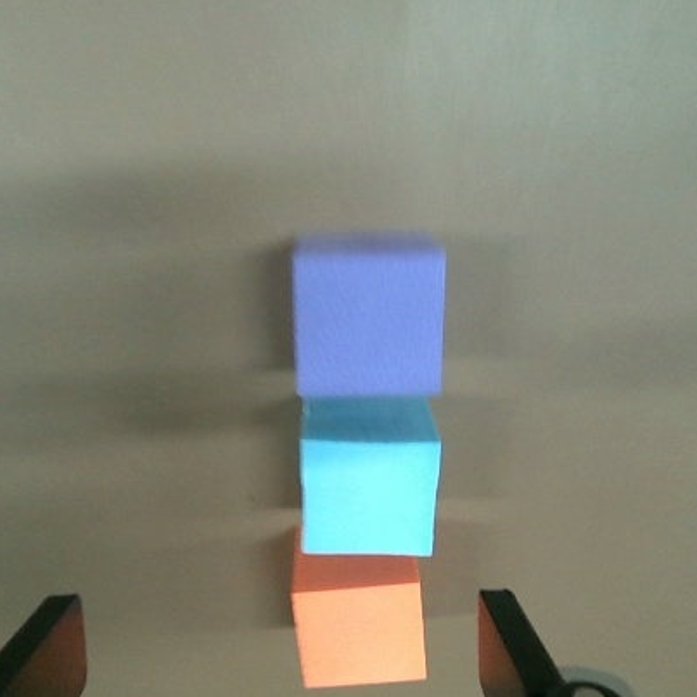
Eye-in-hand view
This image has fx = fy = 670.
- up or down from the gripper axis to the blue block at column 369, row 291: up
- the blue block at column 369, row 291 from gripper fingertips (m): 0.128
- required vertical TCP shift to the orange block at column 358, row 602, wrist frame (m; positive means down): +0.074
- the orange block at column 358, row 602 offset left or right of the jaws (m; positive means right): +0.028
